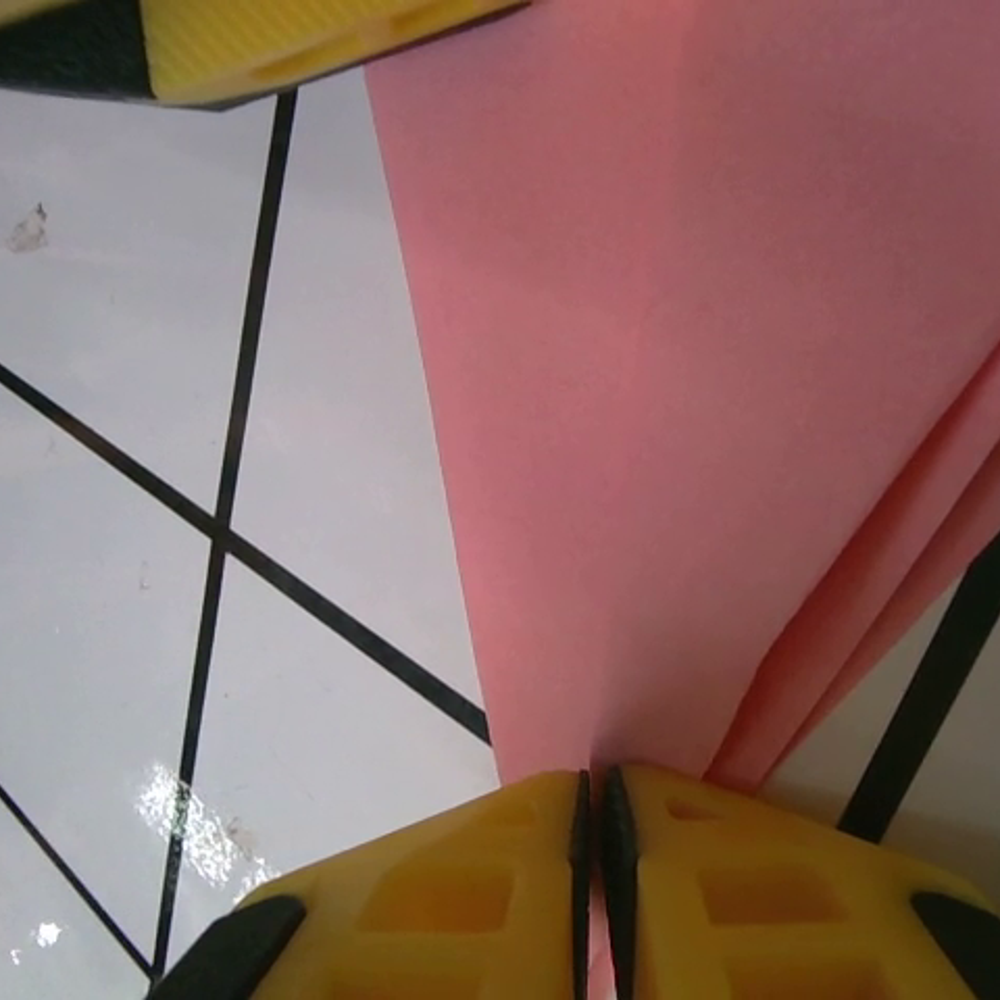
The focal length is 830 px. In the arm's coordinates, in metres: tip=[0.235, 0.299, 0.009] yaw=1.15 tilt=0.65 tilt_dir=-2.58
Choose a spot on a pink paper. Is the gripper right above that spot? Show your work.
Pink paper: pixel (721, 240)
Spot straight below the gripper: (607, 812)
Error right in the picture ≈ 0.016 m
Error up in the picture ≈ 0.061 m
Picture right, in the arm's axes = (cos(yaw), sin(yaw)) = (cos(1.15), sin(1.15)) = (0.408, 0.913)
Picture up, in the arm's axes = (-sin(yaw), cos(yaw)) = (-0.913, 0.408)
Move = error right · picture right + error up · picture up = 0.016 · (0.408, 0.913) + 0.061 · (-0.913, 0.408) = (-0.049, 0.039) m
New position = tip + move = (0.235, 0.299) + (-0.049, 0.039) = (0.186, 0.338) m
Distance to move = √((-0.049)² + 0.039²) = 0.063 m
Lined up (within 0.02 m)? 0.063 ≥ 0.02, so no
